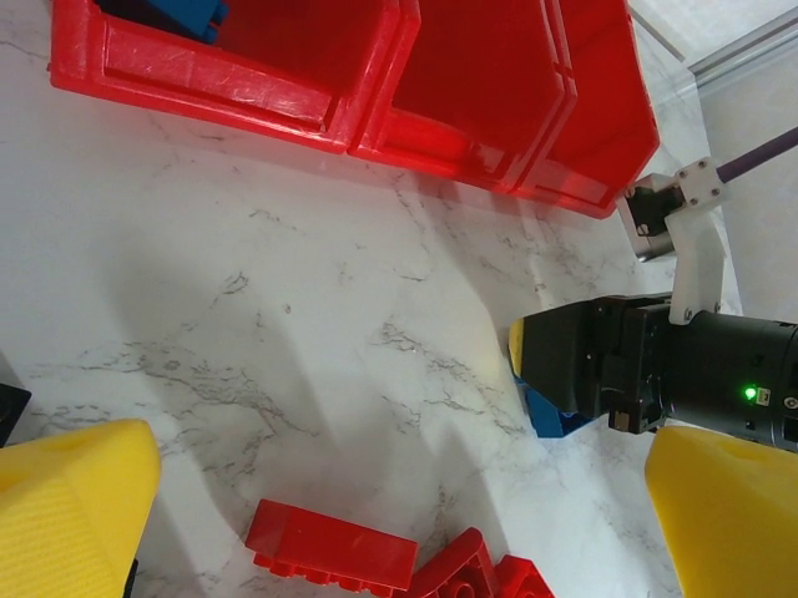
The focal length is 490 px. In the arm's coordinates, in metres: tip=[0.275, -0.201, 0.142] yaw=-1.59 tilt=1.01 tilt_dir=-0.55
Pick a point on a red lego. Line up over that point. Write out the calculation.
Red lego: pixel (294, 541)
Spot straight below the gripper: (196, 446)
Error right in the picture ≈ 0.030 m
Error up in the picture ≈ -0.032 m
Picture right, in the arm's axes = (cos(yaw), sin(yaw)) = (cos(-1.59), sin(-1.59)) = (-0.019, -1.000)
Picture up, in the arm's axes = (-sin(yaw), cos(yaw)) = (1.000, -0.019)
Move = error right × picture right + error up × picture up = 0.030 × (-0.019, -1.000) + (-0.032) × (1.000, -0.019) = (-0.033, -0.029) m
Goal = tip + move = (0.275, -0.201) + (-0.033, -0.029) = (0.242, -0.230) m
Distance to move = √((-0.033)² + (-0.029)²) = 0.044 m
Already lined up (within 0.02 m)? 0.044 ≥ 0.02, so no
